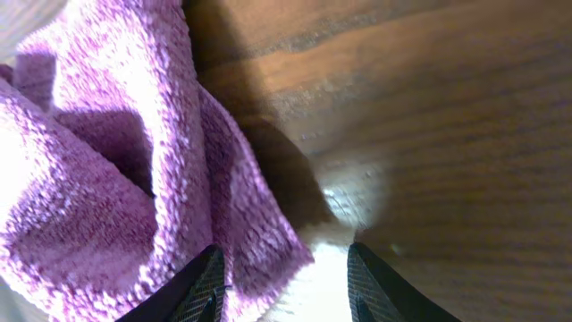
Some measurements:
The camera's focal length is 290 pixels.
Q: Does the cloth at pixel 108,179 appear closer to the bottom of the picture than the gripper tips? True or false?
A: False
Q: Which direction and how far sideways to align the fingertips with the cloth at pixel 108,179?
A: Left by 67 millimeters
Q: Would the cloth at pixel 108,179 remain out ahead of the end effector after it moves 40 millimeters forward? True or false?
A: False
